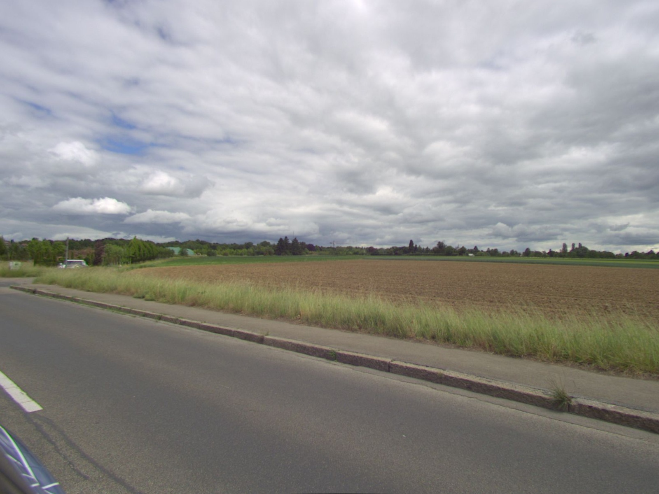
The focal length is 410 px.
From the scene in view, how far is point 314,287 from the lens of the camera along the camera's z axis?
3341cm

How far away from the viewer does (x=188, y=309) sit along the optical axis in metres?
12.0

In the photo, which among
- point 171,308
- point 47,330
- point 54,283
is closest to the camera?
point 47,330

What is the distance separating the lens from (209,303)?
12.5 m

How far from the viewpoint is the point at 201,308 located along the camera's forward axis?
1232 cm

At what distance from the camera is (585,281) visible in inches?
1762

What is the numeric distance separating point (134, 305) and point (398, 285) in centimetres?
2670

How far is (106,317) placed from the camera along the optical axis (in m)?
11.0

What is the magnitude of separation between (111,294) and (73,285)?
4.98 metres

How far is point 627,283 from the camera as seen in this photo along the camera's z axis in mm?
42678

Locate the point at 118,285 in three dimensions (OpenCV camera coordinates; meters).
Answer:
(-9.00, 1.57, 17.86)

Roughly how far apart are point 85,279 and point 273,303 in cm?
1419

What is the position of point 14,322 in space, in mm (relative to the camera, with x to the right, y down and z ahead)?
(-7501, 1752, 10063)

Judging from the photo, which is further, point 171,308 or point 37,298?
point 37,298

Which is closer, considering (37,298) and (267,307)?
(267,307)

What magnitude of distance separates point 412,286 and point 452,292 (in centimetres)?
515

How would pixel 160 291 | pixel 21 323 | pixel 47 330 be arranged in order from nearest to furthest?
pixel 47 330 → pixel 21 323 → pixel 160 291

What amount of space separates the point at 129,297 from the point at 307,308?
370 inches

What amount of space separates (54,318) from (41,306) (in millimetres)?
3882

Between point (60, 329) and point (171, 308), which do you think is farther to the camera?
point (171, 308)

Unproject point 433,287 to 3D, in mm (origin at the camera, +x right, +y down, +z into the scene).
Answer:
(9079, 3373, 35379)

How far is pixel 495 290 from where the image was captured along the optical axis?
32.7 meters

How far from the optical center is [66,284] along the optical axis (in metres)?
21.1
